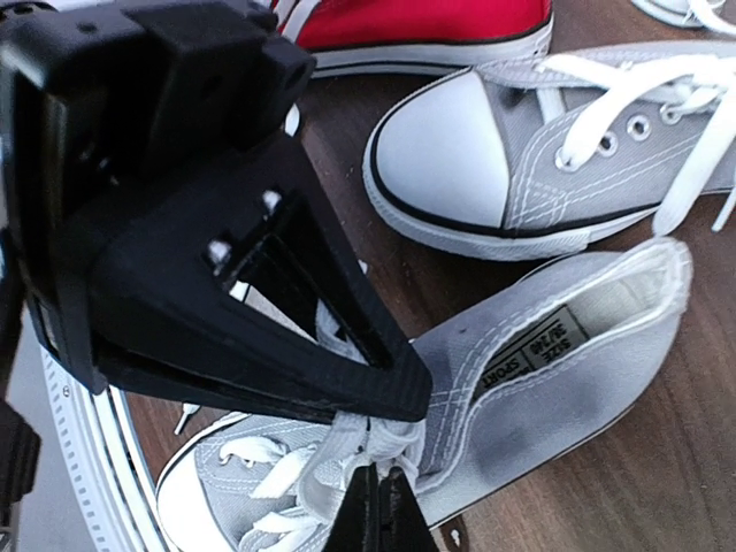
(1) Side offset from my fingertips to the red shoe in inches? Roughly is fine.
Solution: 1 inch right
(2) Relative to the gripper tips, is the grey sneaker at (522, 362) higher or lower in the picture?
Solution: higher
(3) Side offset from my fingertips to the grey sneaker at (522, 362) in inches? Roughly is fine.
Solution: 2 inches right
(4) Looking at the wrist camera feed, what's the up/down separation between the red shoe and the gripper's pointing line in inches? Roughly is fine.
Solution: 5 inches up
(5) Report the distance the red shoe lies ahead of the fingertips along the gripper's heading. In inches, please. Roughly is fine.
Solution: 5 inches
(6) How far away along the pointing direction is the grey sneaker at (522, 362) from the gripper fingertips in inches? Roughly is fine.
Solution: 2 inches
